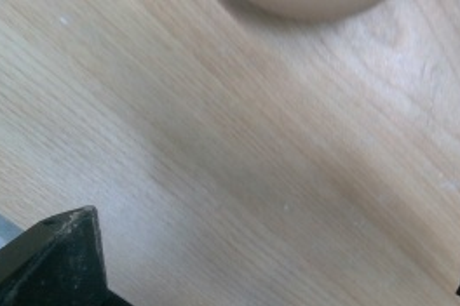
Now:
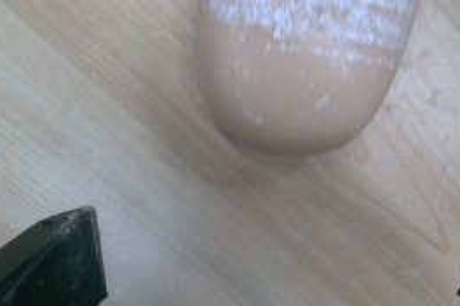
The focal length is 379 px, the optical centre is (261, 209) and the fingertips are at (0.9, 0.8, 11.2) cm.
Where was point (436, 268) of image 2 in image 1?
out of view
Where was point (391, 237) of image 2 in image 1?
[424, 141]
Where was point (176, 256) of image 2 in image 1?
[176, 167]
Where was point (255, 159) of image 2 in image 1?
[265, 39]
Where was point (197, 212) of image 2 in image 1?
[199, 111]
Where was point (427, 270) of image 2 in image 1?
out of view
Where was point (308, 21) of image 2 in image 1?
out of view
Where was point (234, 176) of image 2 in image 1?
[241, 62]
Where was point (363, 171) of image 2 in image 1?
[392, 53]
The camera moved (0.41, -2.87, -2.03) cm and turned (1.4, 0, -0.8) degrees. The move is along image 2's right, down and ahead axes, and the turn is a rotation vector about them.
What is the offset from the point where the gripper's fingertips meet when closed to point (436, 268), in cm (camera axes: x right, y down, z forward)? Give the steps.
Match in image 1: out of view, so can't triangulate
Depth ~ 14.7 cm
Right of the camera = (x - centre x) * depth / focal length = (436 - 261) * 14.7 / 379 = 6.8 cm
Down from the camera = (y - centre y) * depth / focal length = (268 - 209) * 14.7 / 379 = 2.3 cm
From the fingertips = (right, down, depth) - fingertips = (6.8, 2.3, 14.7) - (0.9, 0.8, 11.2) = (5.9, 1.5, 3.5) cm
Would the fingertips close on that exact spot? no
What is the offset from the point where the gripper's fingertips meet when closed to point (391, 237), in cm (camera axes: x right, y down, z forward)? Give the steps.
Match in image 1: (424, 141)
Lens distortion: small
With the camera's turn undone = (424, 141) rotated by (-1.4, 0, 0.8) degrees = (424, 153)
Disparity in y = 153 - 237 = -84 px
Pixels from centre = 153 - 209 = -56 px
Depth = (focal length * move down - pixels from centre * move ahead) / disparity = (379 * (-2.87) - (-56) * (-2.03)) / (-84) = (-1087.73 - 113.68) / (-84) = -1201.41 / (-84) = 14.3 cm
Right of the camera = (x - centre x) * depth / focal length = (391 - 261) * 14.3 / 379 = 4.9 cm
Down from the camera = (y - centre y) * depth / focal length = (237 - 209) * 14.3 / 379 = 1.1 cm
From the fingertips = (right, down, depth) - fingertips = (4.9, 1.1, 14.3) - (0.9, 0.8, 11.2) = (4.0, 0.3, 3.1) cm
Would the fingertips close on that exact spot? no
